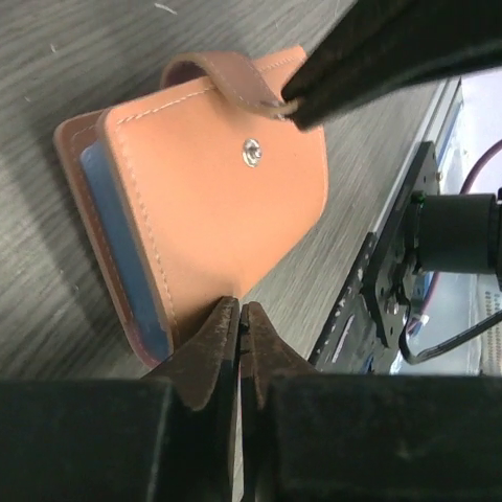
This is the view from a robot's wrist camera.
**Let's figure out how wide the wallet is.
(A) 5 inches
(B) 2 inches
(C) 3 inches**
C

